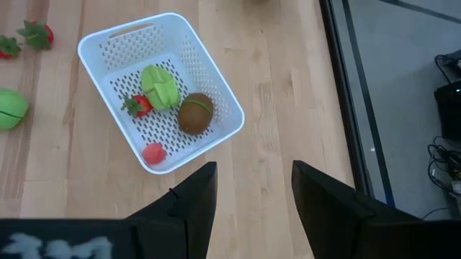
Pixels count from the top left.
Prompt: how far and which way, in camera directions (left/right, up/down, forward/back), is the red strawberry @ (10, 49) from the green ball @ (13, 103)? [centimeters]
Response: left by 3.2 cm; up by 7.7 cm; forward by 3.1 cm

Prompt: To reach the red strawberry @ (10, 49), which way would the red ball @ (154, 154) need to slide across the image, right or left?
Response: left

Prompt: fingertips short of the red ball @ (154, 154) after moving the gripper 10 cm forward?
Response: yes

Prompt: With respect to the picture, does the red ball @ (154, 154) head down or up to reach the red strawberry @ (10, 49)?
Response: up

